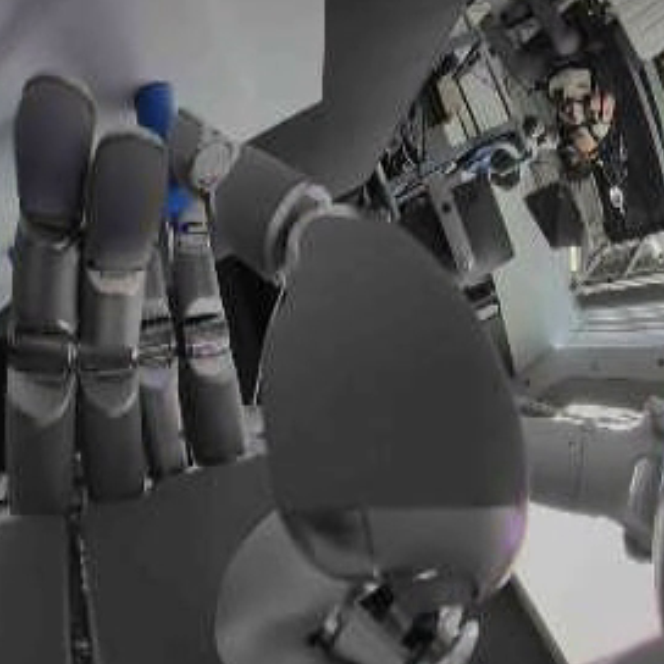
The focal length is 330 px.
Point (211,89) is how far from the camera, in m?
Somewhere near 0.130m.
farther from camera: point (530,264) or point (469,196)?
point (530,264)
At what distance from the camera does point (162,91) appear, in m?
Around 0.098m.
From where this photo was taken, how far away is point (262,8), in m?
That's 0.101m.
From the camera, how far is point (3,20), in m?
The depth is 0.039m.
